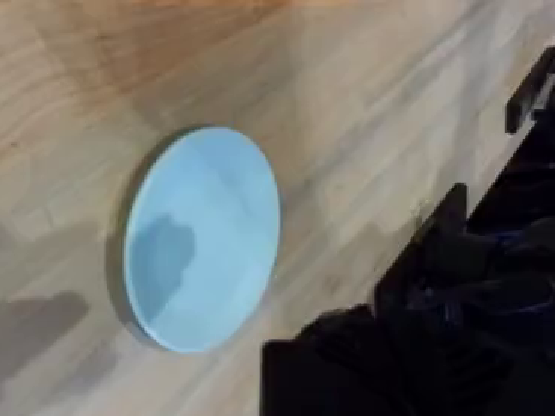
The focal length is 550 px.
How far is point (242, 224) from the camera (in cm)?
30.2
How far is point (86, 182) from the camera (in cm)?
22.6
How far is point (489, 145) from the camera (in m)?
0.653
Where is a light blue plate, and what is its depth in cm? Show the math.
Position in the image: (203, 218)
Edges: (177, 351), (226, 128)
Size in the image = √((226 - 177)² + (351 - 128)²) = 228 px
True size ≈ 11.5 cm
Distance from the camera = focal length · true size / size in the image = 550 · 11.5 / 228 = 27.7 cm
